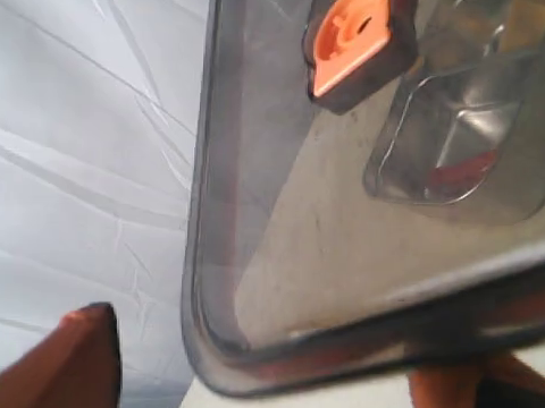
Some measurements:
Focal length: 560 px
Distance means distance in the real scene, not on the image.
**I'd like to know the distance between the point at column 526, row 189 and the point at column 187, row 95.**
Estimated: 52.7 cm.

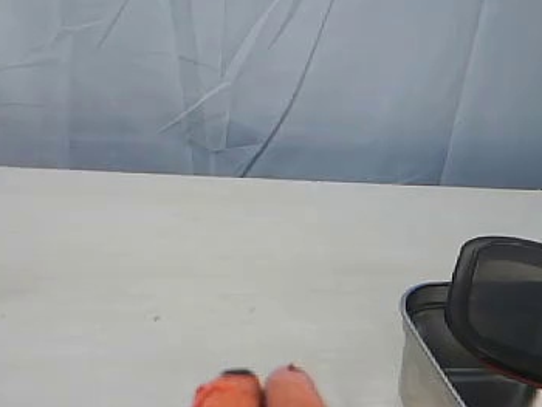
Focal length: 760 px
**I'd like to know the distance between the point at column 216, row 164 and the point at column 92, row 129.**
Estimated: 13.0 cm.

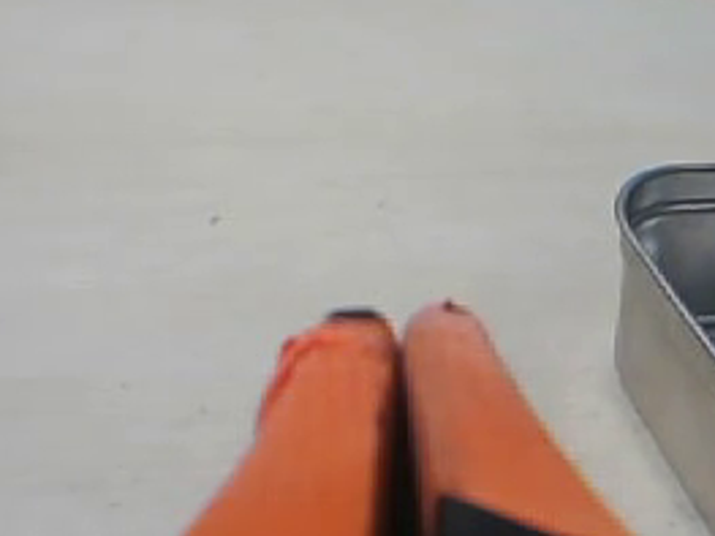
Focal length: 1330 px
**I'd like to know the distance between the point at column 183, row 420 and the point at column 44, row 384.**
Estimated: 4.4 cm.

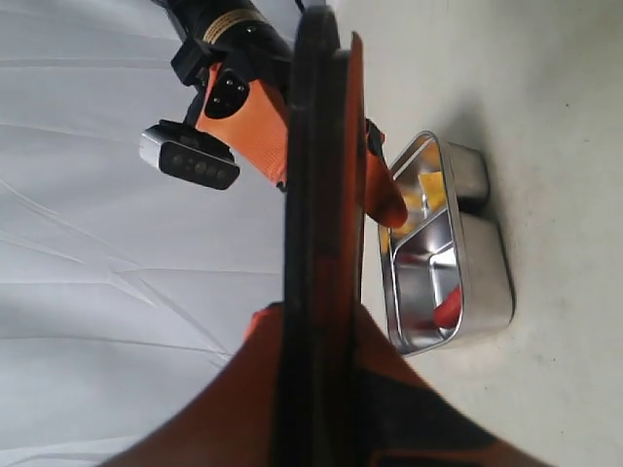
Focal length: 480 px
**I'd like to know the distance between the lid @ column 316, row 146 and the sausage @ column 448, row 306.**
Estimated: 43.7 cm.

